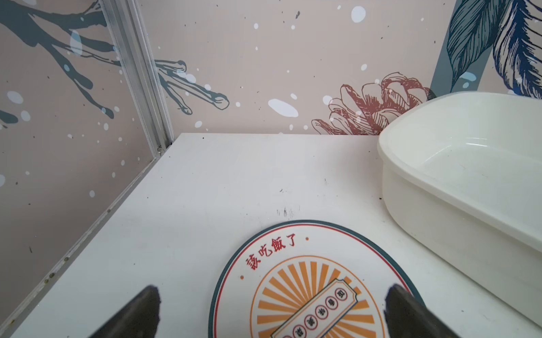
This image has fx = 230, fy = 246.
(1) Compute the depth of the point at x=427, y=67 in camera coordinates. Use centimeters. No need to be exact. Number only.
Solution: 42
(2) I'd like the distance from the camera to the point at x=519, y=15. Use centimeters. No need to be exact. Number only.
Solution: 37
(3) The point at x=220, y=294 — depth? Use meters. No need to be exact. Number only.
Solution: 0.21
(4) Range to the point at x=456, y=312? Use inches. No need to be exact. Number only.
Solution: 8
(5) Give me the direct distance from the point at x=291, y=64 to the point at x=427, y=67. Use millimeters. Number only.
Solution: 248
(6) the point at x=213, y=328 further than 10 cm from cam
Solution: yes
